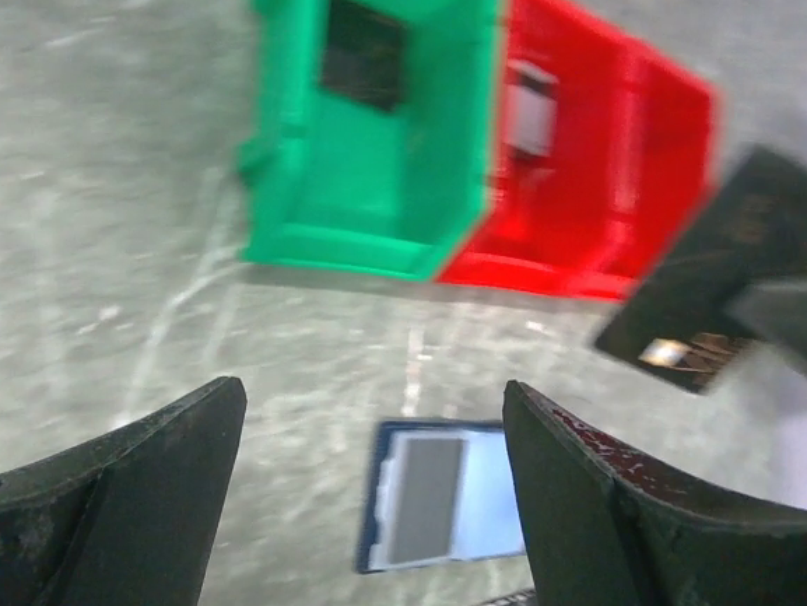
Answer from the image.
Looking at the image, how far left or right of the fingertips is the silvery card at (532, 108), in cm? Right: 9.5 cm.
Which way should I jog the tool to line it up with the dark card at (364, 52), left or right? Left.
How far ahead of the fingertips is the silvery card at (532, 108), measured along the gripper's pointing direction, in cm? Approximately 29.7 cm.
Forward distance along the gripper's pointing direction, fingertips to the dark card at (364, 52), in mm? Approximately 263 mm.
